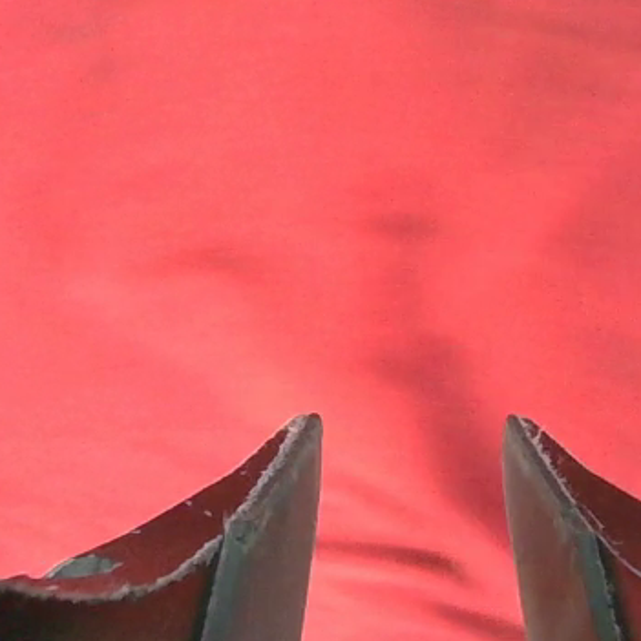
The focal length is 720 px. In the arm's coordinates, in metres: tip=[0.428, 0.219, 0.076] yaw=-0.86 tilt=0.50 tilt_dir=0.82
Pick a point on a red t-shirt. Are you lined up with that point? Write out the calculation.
Red t-shirt: pixel (194, 167)
Spot straight below the gripper: (424, 328)
Error right in the image: about -0.062 m
Error up in the image: about 0.046 m
Image right, in the arm's axes = (cos(yaw), sin(yaw)) = (cos(-0.86), sin(-0.86)) = (0.652, -0.758)
Image up, in the arm's axes = (-sin(yaw), cos(yaw)) = (0.758, 0.652)
Move = error right * image right + error up * image up = -0.062 * (0.652, -0.758) + 0.046 * (0.758, 0.652) = (-0.006, 0.077) m
Target = tip + move = (0.428, 0.219) + (-0.006, 0.077) = (0.422, 0.296) m
Distance to move = sqrt((-0.006)^2 + 0.077^2) = 0.077 m
Lined up (within 0.02 m)? 0.077 >= 0.02, so no
